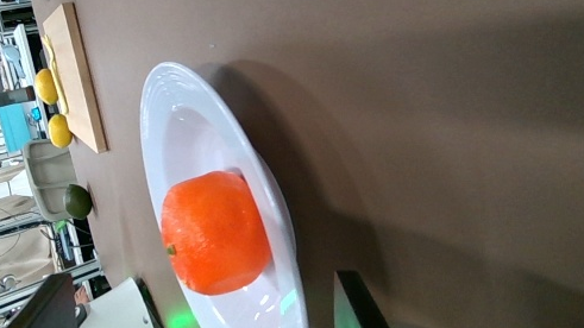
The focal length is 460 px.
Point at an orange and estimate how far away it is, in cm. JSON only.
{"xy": [213, 229], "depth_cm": 25.7}
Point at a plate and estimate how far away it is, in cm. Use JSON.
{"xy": [252, 325], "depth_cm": 30.0}
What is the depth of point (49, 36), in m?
0.920
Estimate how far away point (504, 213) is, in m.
0.145
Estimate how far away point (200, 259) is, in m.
0.259
